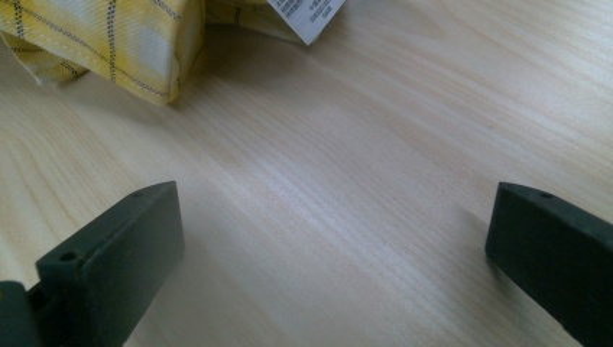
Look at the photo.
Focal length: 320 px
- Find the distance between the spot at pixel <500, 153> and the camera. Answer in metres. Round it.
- About 0.14 metres from the camera.
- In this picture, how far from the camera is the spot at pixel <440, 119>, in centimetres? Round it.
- About 15 centimetres from the camera.
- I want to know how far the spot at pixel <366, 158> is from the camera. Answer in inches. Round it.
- I'd say 6 inches.
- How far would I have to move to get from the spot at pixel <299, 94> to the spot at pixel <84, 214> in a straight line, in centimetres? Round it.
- Looks like 11 centimetres.
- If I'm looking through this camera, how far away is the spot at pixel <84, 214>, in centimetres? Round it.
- I'd say 14 centimetres.
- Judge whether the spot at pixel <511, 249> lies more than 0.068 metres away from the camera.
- yes
